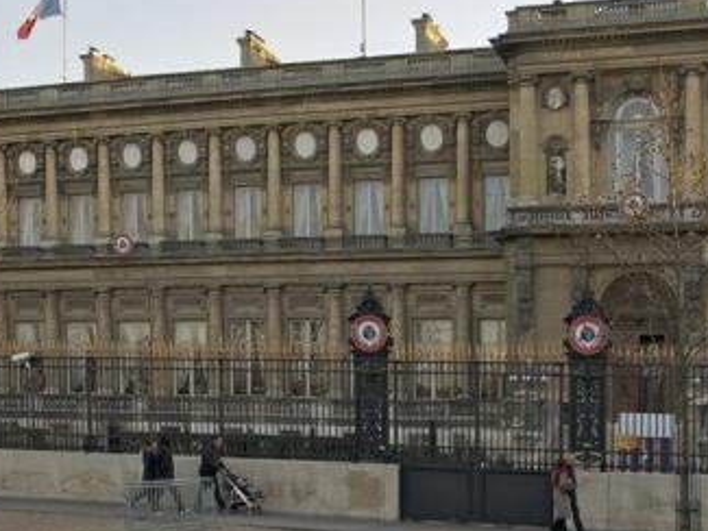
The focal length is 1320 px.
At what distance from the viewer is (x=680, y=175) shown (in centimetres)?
2301

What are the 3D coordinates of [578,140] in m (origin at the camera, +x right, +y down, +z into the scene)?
(9.02, -5.07, 54.23)

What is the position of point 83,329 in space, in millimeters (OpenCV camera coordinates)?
(-13812, 3300, 66858)

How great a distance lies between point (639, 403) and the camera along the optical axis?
91.7 ft

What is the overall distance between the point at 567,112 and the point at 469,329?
11.3 meters

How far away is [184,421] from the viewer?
27.5 metres

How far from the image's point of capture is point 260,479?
25955 mm

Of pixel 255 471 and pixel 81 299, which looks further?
pixel 81 299

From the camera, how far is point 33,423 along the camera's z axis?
27.9 metres

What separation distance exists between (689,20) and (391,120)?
15.5 m

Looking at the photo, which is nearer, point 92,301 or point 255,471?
point 255,471

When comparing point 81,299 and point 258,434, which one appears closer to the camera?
point 258,434

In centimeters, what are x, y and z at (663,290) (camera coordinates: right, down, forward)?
(553, 44, 2433)

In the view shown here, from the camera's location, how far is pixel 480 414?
25.5 meters

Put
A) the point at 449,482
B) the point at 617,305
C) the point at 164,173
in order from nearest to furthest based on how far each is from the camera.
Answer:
the point at 449,482 < the point at 617,305 < the point at 164,173

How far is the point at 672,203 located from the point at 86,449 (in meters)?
13.1

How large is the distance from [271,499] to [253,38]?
44163 millimetres

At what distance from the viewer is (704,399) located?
26415 millimetres

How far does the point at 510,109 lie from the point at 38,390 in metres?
33.3

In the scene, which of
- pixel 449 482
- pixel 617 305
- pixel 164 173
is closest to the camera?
pixel 449 482

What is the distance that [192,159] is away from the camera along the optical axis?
217ft

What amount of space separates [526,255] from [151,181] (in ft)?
71.6

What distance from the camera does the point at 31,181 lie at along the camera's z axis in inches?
2708
